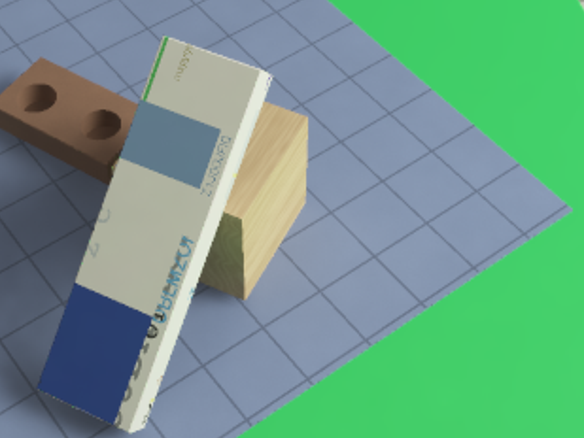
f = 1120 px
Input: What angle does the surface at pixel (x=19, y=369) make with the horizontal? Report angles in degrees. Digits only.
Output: 0
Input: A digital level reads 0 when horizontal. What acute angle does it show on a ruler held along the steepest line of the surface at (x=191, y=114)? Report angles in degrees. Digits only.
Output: 39
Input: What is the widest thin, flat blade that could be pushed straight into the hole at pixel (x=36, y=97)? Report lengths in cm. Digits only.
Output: 2
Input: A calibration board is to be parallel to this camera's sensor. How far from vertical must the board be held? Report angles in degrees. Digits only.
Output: 53
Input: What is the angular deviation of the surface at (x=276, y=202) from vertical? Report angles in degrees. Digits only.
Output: 0
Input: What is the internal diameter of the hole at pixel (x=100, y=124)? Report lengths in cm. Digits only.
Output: 2
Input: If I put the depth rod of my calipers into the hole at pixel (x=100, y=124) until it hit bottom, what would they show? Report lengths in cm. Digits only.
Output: 1
